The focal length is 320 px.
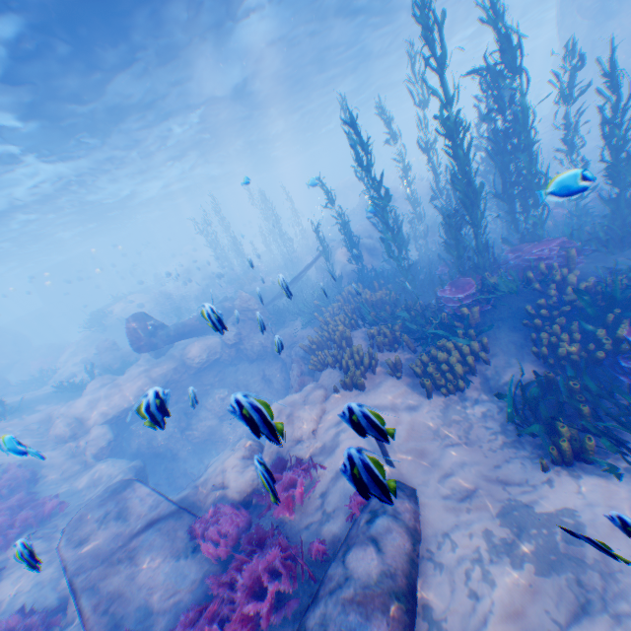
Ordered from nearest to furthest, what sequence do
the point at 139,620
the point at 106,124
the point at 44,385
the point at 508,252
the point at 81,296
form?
the point at 139,620 → the point at 508,252 → the point at 106,124 → the point at 44,385 → the point at 81,296

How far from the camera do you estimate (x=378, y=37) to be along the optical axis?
68.5 ft

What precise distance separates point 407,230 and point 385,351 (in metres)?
15.3

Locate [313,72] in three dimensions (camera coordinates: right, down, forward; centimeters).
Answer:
(-17, -1693, 2198)

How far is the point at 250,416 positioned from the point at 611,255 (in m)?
9.90

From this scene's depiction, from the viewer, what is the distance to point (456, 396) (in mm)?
7223

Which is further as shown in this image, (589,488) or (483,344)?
(483,344)

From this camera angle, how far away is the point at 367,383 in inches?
328

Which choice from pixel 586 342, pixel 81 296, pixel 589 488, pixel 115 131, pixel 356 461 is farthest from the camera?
pixel 81 296

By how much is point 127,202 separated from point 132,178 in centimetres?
980

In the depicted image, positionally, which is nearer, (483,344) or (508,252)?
(483,344)

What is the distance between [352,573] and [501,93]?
14.5 meters

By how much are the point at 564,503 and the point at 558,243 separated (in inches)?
263

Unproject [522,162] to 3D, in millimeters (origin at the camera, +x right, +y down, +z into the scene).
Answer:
(5570, -4134, 8508)

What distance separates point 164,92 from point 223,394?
15.8 meters

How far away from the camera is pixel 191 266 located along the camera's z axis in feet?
165

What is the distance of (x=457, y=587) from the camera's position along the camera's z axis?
4184mm

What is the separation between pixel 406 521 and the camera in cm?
497

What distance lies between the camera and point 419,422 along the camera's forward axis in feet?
22.8

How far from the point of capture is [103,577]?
579cm

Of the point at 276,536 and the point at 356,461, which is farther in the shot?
the point at 276,536

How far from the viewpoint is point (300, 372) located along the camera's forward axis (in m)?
11.3

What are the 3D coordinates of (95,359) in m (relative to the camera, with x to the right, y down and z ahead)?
(-17.21, 3.43, 24.64)
